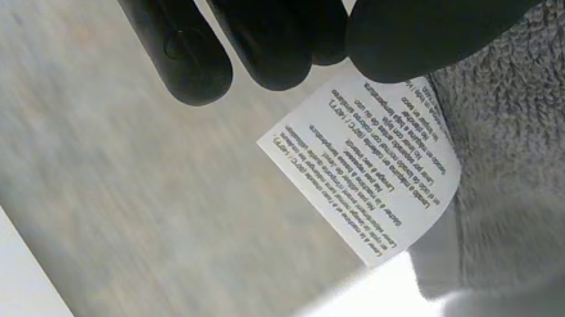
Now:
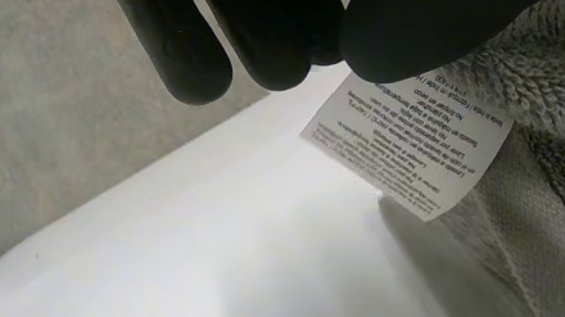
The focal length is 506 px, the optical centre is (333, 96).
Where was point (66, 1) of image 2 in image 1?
[237, 188]
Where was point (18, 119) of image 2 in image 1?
[196, 301]
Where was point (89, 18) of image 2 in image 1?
[257, 201]
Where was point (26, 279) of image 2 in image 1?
out of view
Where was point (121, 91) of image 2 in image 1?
[286, 269]
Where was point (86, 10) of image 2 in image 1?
[255, 194]
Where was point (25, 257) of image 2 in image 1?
out of view
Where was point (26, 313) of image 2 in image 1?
out of view
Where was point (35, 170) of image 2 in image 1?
out of view
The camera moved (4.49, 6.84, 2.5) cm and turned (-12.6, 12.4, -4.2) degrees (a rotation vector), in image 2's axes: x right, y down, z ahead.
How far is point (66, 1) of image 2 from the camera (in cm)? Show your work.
In image 1: (237, 188)
Lens distortion: small
Corrected for the turn = (237, 188) rotated by (12.6, -12.4, 4.2) degrees = (116, 66)
Parallax in y = 66 - 1 = 65 px
Pixels from centre = 66 - 96 = -30 px
Depth = (focal length * move down - pixels from centre * move ahead) / parallax = (506 * 6.84 - (-30) * 2.5) / 65 = (3461.04 - (-75)) / 65 = 3536.04 / 65 = 54.4 cm
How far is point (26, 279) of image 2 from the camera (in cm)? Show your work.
In image 1: out of view, so can't triangulate
Depth by eye ≈ 45.5 cm
